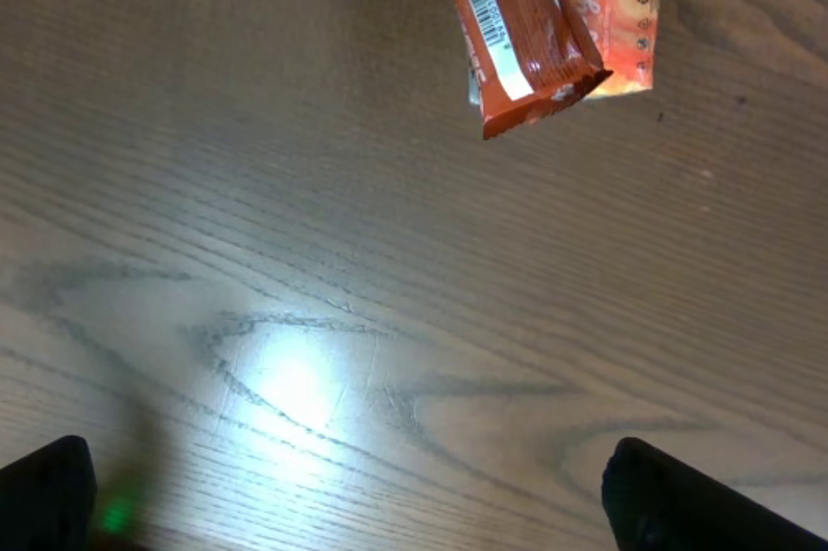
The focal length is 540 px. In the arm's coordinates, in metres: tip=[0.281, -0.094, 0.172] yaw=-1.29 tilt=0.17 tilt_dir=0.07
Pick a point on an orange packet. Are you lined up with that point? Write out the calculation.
Orange packet: at (551, 47)
Where the gripper would land: (332, 240)
Error right in the picture ≈ 0.081 m
Error up in the picture ≈ 0.087 m
Picture right, in the arm's axes = (cos(yaw), sin(yaw)) = (cos(-1.29), sin(-1.29)) = (0.277, -0.961)
Picture up, in the arm's axes = (-sin(yaw), cos(yaw)) = (0.961, 0.277)
Move = error right * picture right + error up * picture up = 0.081 * (0.277, -0.961) + 0.087 * (0.961, 0.277) = (0.106, -0.054) m
New position = tip + move = (0.281, -0.094) + (0.106, -0.054) = (0.387, -0.148) m
Distance to move = sqrt(0.106^2 + (-0.054)^2) = 0.119 m
Lined up (within 0.02 m)? 0.119 >= 0.02, so no
